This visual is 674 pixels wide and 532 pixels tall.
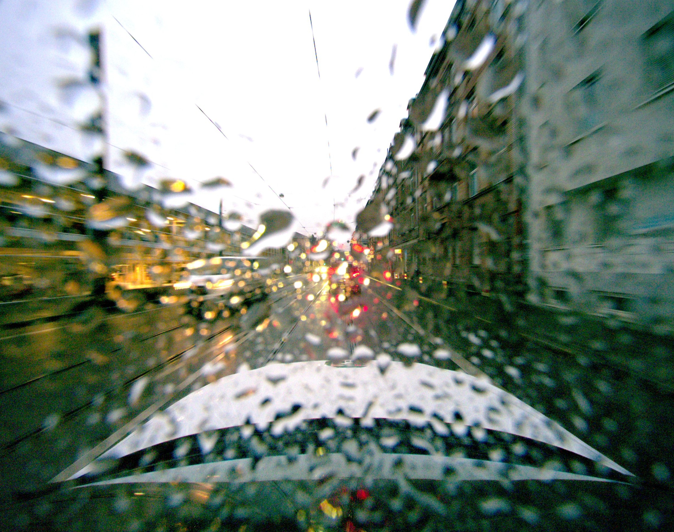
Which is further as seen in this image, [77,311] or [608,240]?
[77,311]

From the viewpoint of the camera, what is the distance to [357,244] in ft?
116

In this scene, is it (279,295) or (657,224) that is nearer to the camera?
(657,224)

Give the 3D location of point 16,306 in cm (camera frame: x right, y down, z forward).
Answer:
(-1309, 167, 1015)

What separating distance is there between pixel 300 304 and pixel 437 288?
5.76m

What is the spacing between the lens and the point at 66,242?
13012 millimetres

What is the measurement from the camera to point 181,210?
67.3ft

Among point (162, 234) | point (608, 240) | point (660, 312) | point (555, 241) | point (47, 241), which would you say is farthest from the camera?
point (162, 234)

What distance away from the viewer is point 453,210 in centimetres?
1435

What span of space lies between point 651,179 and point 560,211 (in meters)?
2.48

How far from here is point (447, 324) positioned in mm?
9885

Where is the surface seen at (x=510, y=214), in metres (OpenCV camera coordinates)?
(6.95, -2.05, 10.39)

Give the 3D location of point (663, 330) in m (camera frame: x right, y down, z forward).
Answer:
(6.73, 1.35, 5.27)

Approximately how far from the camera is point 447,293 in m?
10.5

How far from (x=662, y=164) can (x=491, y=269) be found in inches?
272

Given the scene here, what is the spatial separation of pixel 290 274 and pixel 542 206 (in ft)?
119

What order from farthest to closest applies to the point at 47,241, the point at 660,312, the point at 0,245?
the point at 47,241 → the point at 0,245 → the point at 660,312

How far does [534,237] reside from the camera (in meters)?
8.99

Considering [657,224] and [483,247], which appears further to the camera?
[483,247]

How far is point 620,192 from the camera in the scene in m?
6.34

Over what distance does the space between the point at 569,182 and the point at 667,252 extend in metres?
2.60

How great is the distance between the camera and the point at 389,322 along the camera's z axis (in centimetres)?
672

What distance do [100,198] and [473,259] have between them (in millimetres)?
17265
